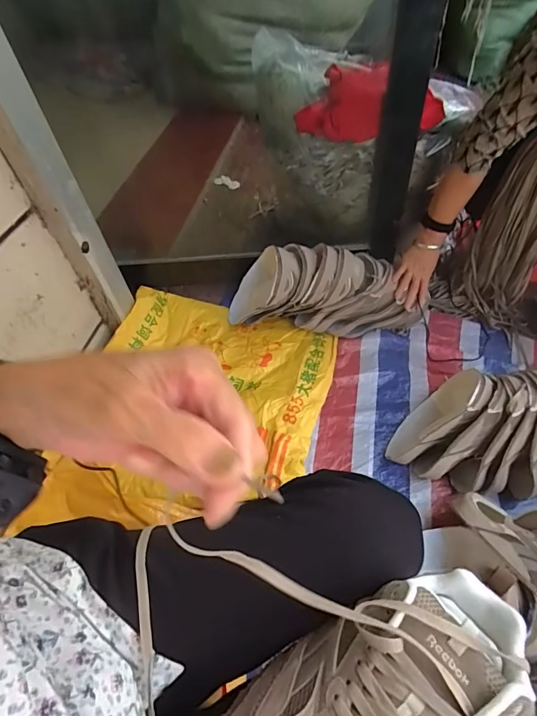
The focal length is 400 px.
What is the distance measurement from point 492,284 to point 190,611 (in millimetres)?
940

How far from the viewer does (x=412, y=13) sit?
651 millimetres

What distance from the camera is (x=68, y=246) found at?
31.50 inches

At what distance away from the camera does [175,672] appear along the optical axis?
0.326 meters

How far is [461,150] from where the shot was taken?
0.750 meters

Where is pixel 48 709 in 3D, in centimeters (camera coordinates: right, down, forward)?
(-12.7, 20.3, 23.3)

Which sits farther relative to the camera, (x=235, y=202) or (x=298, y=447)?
(x=235, y=202)

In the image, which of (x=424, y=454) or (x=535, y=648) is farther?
(x=424, y=454)

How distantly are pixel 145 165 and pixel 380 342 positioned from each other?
46.07 inches

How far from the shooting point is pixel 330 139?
81.7 centimetres

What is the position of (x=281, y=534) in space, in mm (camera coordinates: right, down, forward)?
(11, 153, 351)

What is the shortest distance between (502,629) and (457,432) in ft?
1.527

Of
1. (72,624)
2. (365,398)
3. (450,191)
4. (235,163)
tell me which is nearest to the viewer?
(72,624)

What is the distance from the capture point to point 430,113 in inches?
30.88

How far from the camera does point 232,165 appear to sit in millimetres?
1599

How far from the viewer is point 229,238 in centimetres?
130.5

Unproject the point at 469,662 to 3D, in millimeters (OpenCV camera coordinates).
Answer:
(140, 212, 280)

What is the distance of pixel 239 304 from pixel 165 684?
2.770 feet

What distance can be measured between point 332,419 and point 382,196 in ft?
1.755

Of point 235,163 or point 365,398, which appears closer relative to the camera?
point 365,398

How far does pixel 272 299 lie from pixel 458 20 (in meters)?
1.720

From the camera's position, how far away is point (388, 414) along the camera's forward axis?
89.2 cm

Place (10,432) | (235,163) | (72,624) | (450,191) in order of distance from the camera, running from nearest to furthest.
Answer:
(10,432)
(72,624)
(450,191)
(235,163)
